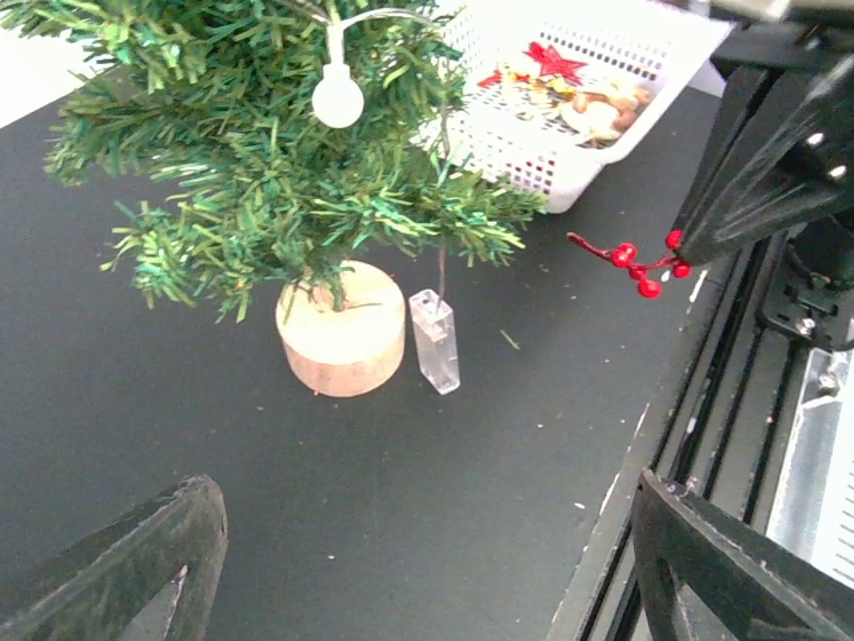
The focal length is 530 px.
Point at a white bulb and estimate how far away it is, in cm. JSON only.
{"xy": [336, 99], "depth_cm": 16.2}
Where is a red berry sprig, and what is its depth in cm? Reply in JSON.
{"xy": [621, 257], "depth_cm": 23.8}
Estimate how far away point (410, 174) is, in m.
0.217
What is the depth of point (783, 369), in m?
0.440
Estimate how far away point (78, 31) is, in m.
0.152
